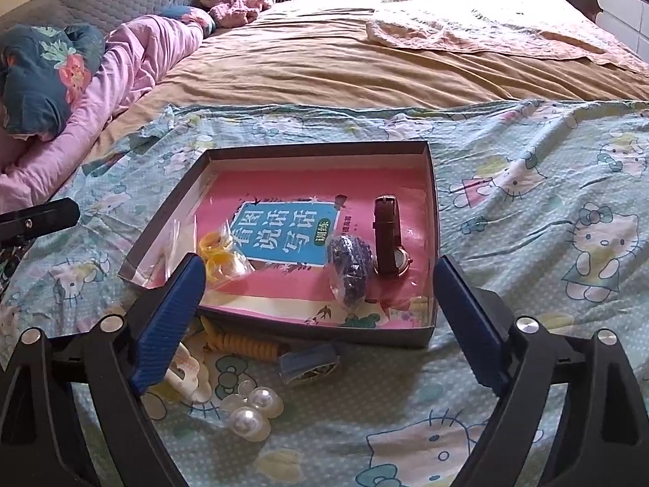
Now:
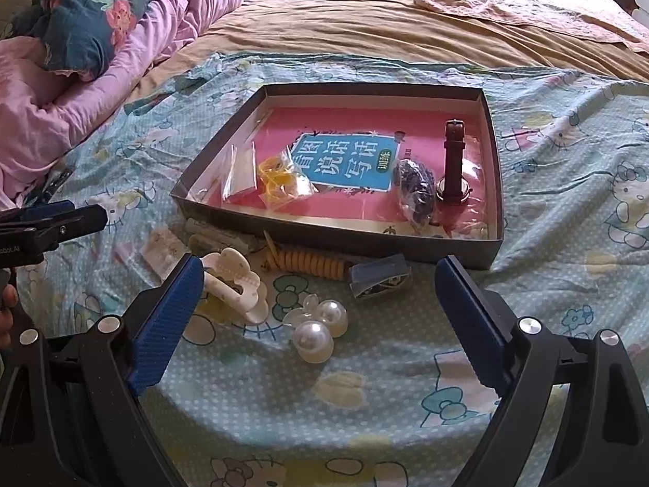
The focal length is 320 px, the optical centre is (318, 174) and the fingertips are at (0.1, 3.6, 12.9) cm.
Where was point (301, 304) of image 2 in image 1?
[239, 387]
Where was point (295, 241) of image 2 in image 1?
[233, 323]
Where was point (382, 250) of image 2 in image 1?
[316, 334]
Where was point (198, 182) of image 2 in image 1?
[145, 260]
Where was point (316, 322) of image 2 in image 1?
[250, 408]
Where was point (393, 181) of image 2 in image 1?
[328, 258]
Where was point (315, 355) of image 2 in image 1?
[252, 437]
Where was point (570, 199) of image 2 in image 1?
[522, 260]
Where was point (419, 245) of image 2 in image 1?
[348, 333]
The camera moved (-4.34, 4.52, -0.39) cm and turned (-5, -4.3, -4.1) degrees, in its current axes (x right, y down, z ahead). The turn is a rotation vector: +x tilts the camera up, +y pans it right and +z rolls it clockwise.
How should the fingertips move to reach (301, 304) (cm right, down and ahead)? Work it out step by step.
Match in image 1: (239, 387)
Lens distortion: too large to triangulate
Depth ≈ 22.9 cm
Right of the camera ≈ -1.3 cm
Down from the camera ≈ 9.9 cm
Offset = (right, down, depth) - fingertips = (-1.3, 9.9, 22.9) - (0.1, 3.6, 12.9) = (-1.4, 6.3, 10.0) cm
Between the fingers? no
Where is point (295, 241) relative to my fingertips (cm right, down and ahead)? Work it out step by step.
Match in image 1: (233, 323)
Lens distortion: too large to triangulate
Depth ≈ 26.0 cm
Right of the camera ≈ -1.9 cm
Down from the camera ≈ 5.6 cm
Offset = (right, down, depth) - fingertips = (-1.9, 5.6, 26.0) - (0.1, 3.6, 12.9) = (-2.0, 2.0, 13.1) cm
Between the fingers? no
